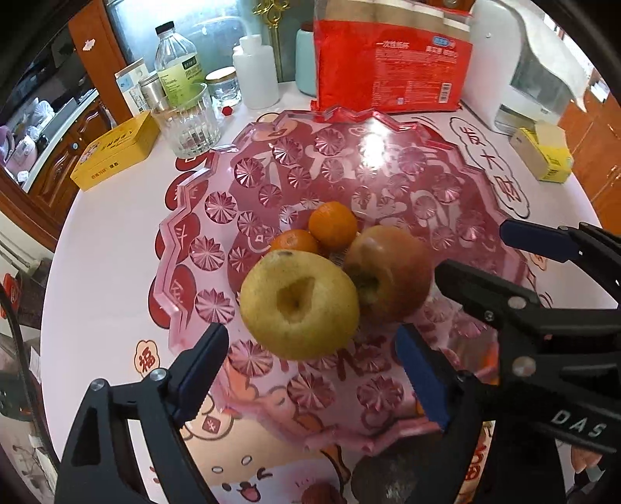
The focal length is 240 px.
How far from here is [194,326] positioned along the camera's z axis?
12.9cm

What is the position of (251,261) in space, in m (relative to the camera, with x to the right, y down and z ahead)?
(-0.048, -0.001, 0.193)

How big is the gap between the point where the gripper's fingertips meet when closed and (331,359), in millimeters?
41

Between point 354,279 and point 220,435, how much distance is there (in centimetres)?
16.9

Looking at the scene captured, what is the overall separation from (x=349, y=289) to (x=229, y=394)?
0.290 feet

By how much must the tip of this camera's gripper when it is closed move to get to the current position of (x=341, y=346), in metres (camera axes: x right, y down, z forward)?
(0.019, 0.014, 0.001)

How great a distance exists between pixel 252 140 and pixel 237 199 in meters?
0.058

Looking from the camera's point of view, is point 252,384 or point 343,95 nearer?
point 252,384

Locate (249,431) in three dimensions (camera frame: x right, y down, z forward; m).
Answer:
(-0.048, 0.136, 0.153)

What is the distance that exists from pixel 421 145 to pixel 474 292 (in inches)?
6.81

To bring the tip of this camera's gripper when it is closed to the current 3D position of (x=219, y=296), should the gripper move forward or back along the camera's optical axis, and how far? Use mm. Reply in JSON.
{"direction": "forward", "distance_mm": 28}

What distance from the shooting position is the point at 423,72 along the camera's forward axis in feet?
0.768

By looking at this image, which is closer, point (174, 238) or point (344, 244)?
point (174, 238)

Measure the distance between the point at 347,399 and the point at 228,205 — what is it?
0.562 feet

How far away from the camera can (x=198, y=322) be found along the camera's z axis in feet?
0.439

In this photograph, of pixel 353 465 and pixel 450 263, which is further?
pixel 353 465

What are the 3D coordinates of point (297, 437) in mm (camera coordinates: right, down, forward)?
(-6, 87, 96)

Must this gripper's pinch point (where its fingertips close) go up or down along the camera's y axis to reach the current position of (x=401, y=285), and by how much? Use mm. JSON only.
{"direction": "up", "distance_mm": 21}

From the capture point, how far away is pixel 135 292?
0.671 ft

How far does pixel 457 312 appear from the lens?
0.498ft

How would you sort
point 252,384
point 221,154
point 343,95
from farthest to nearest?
1. point 343,95
2. point 221,154
3. point 252,384

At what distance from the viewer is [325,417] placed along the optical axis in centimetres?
10.8

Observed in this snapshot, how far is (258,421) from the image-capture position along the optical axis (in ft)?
0.335

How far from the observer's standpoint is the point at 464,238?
6.89 inches

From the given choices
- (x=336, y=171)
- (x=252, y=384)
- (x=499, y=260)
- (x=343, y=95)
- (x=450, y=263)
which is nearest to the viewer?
(x=450, y=263)

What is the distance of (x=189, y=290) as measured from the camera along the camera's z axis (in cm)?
14.3

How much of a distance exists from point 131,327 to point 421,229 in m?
0.307
